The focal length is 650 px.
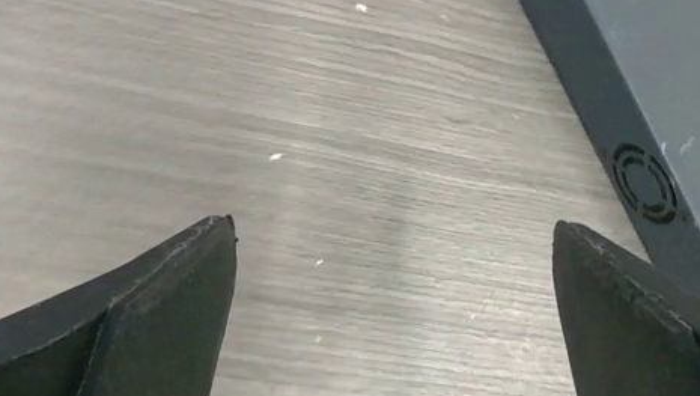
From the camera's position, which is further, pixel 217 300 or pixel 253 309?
pixel 253 309

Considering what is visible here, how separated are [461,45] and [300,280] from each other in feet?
0.396

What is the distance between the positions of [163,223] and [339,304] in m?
0.075

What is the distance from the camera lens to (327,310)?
26.3 centimetres

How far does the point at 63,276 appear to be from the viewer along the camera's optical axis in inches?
9.83

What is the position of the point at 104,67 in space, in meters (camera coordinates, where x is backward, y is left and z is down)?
(-0.256, 0.094, -0.051)

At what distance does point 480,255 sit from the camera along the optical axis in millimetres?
273

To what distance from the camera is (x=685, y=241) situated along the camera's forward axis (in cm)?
25.2

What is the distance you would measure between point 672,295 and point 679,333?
0.050ft

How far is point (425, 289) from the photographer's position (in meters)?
0.269

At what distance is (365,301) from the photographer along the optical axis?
10.43 inches

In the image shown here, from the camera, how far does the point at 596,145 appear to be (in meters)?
0.279

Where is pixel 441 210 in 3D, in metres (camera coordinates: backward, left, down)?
(-0.272, -0.039, 0.005)

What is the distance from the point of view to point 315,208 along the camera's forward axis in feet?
0.868

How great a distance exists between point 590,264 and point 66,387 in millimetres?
87

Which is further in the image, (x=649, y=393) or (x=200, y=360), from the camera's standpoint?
(x=200, y=360)

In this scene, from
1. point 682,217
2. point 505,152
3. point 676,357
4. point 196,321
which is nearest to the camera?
point 676,357

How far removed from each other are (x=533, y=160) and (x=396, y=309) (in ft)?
0.287

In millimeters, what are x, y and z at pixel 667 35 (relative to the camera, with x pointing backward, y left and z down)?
(-244, -126, -64)

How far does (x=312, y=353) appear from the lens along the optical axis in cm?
26.1

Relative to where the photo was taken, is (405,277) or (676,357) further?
(405,277)

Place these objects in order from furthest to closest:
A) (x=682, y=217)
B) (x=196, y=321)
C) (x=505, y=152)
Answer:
(x=505, y=152) > (x=682, y=217) > (x=196, y=321)

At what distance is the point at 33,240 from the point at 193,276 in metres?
0.153
